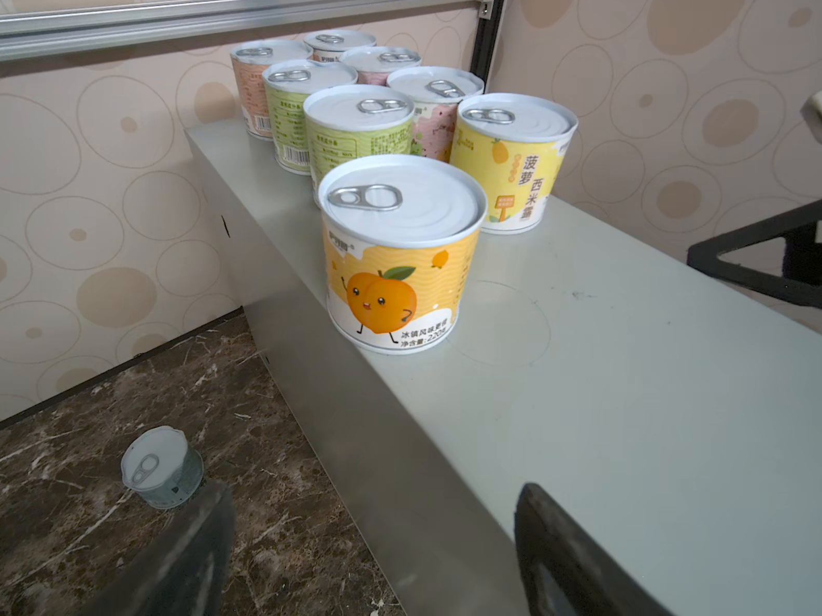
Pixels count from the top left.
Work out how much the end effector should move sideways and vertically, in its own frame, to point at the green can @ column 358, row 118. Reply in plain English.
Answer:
The sideways and vertical offset from the gripper's axis to the green can @ column 358, row 118 is 0.6 centimetres to the left and 8.8 centimetres up.
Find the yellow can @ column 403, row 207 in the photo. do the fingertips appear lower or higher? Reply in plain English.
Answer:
The fingertips are lower in the photo.
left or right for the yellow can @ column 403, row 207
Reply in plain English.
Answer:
Relative to my fingers, the yellow can @ column 403, row 207 is on my right.
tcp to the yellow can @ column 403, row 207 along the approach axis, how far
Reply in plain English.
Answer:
Projected onto the approach axis, the distance from the fingertips to the yellow can @ column 403, row 207 comes to 9.3 centimetres.
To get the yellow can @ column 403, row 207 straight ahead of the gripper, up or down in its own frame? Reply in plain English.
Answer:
In the gripper frame, pointing straight at the yellow can @ column 403, row 207 requires the gripper to move up.
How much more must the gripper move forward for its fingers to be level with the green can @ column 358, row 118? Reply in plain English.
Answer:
Depth-wise, along the approach, the green can @ column 358, row 118 lies in front of the fingers by 18.7 centimetres.
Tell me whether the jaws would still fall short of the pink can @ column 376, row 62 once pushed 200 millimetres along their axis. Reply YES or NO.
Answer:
YES
